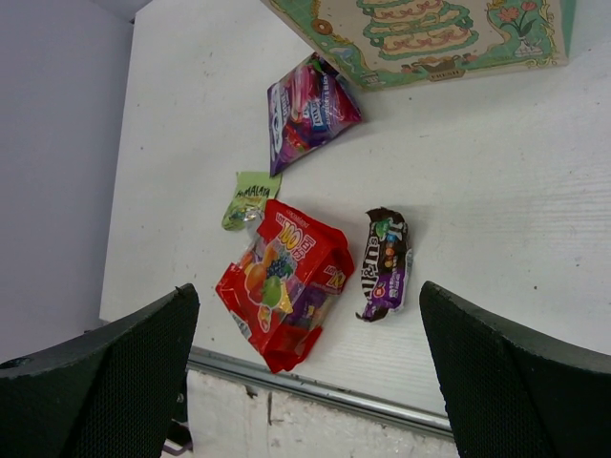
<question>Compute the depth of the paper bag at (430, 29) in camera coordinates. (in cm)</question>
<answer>30.9 cm</answer>
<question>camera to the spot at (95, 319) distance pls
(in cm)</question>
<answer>82.0 cm</answer>
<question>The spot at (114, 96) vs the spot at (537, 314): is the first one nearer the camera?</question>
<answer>No</answer>
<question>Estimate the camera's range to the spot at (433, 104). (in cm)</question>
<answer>38.9 cm</answer>
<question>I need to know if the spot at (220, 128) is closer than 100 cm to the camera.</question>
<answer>Yes</answer>
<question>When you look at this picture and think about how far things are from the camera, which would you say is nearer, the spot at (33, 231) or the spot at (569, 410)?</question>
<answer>The spot at (569, 410)</answer>
